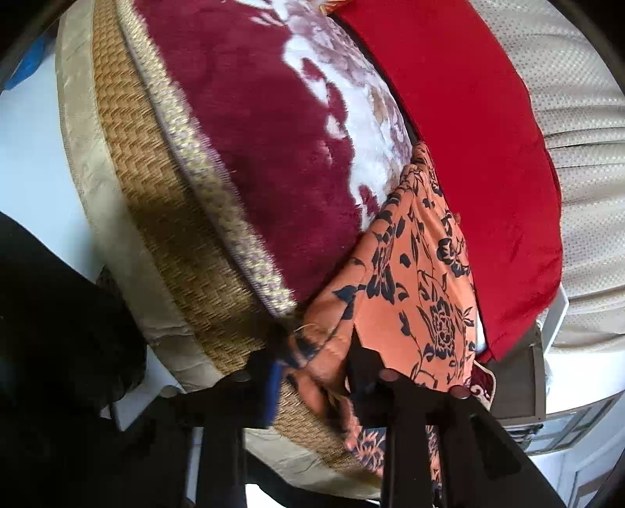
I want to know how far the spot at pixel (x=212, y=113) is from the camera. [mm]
77 mm
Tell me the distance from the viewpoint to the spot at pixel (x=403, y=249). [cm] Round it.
18 cm
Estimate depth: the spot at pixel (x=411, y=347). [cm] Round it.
16 cm
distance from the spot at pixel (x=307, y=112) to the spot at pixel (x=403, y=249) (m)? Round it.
0.13 m
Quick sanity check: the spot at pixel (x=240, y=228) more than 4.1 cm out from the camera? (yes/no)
yes
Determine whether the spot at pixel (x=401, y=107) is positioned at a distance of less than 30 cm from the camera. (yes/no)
no
